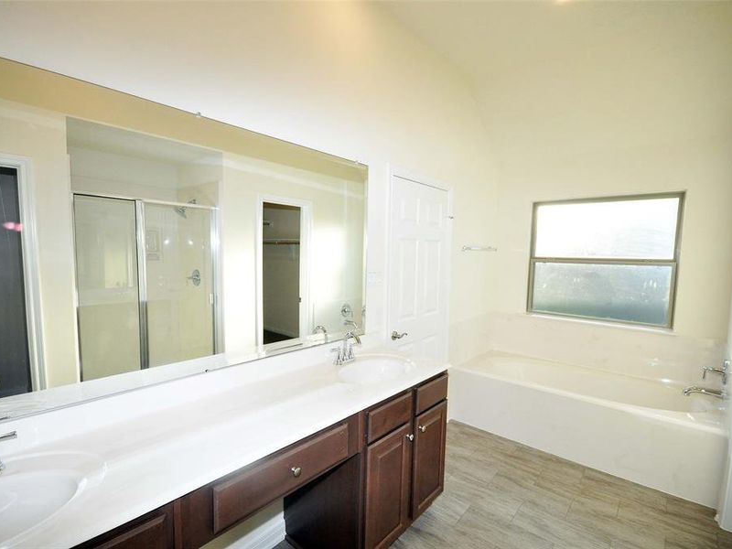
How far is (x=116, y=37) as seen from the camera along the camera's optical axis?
1097mm

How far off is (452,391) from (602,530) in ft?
4.54

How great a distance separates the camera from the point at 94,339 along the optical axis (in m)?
1.16

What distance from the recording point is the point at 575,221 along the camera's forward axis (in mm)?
3484

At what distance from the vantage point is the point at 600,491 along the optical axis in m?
2.28

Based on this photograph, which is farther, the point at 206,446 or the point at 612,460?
the point at 612,460

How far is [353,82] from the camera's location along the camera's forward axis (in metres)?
2.00

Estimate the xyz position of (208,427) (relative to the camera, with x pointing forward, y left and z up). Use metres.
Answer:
(1.13, 0.53, -0.51)

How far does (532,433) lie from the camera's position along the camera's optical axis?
280cm

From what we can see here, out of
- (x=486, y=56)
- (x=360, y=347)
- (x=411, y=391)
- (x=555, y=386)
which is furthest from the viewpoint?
(x=555, y=386)

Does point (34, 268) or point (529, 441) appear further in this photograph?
point (529, 441)

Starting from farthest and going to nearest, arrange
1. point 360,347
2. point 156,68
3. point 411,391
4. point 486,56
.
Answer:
1. point 486,56
2. point 360,347
3. point 411,391
4. point 156,68

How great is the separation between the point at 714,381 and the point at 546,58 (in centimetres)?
279

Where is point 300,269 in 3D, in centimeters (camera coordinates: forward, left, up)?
(191, 37, 3)

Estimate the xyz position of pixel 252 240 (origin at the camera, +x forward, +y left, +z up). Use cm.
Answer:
(163, 55, 17)

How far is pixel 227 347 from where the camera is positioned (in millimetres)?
1541

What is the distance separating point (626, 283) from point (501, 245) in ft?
3.72

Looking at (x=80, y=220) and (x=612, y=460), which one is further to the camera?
(x=612, y=460)

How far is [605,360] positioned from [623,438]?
99 centimetres

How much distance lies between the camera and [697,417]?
2327 mm

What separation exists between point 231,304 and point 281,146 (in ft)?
2.66

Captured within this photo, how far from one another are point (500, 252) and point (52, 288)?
147 inches

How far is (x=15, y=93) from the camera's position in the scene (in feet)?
3.14
